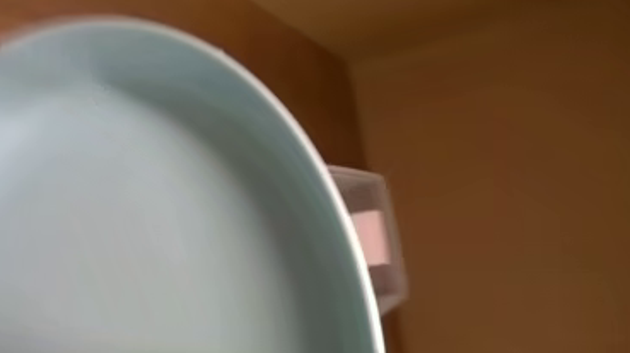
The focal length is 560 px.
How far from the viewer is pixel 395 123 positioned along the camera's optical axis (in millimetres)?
1090

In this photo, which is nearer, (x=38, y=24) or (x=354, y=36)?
(x=38, y=24)

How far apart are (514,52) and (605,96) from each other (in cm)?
17.9

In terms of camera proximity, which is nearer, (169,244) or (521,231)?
(169,244)

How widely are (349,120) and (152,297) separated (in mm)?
951

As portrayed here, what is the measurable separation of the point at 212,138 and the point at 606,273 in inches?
38.17

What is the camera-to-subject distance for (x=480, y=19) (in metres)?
0.977

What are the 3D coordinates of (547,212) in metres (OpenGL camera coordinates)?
(0.420, -0.064, -0.956)

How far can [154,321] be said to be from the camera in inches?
4.77

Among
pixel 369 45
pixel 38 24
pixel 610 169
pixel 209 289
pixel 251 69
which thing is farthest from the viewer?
pixel 369 45

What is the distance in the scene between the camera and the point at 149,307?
0.122 m

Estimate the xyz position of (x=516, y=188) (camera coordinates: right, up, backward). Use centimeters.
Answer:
(37.0, -2.2, -98.0)

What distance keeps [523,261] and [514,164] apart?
0.179 metres

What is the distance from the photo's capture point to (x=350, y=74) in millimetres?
1125

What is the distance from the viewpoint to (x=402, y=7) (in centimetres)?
88.0

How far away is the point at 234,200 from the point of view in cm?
12.0

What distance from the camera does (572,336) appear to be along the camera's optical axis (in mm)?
932

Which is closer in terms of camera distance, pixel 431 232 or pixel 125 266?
pixel 125 266

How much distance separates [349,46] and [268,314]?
0.944 m

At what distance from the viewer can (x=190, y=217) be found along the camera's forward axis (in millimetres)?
122

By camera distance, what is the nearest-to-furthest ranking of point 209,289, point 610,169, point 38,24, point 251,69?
1. point 209,289
2. point 38,24
3. point 251,69
4. point 610,169

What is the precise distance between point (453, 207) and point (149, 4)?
669 mm

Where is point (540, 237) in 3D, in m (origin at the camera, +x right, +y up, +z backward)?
(0.409, -0.111, -0.959)
